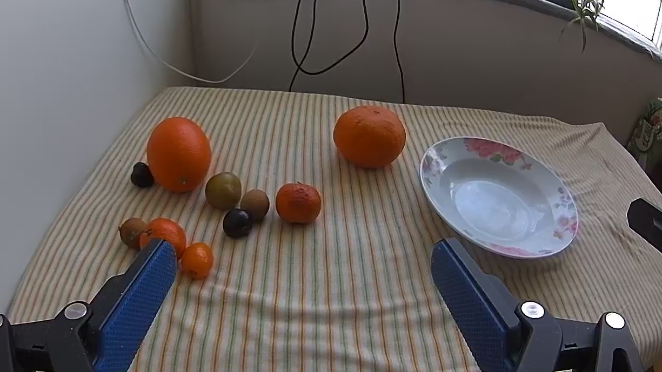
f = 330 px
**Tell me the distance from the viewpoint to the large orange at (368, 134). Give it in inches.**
about 12.5 in

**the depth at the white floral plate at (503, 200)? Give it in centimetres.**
about 30.0 cm

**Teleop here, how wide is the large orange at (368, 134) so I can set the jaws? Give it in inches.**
about 2.9 in

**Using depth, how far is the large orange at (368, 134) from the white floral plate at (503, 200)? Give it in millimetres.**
about 163 mm

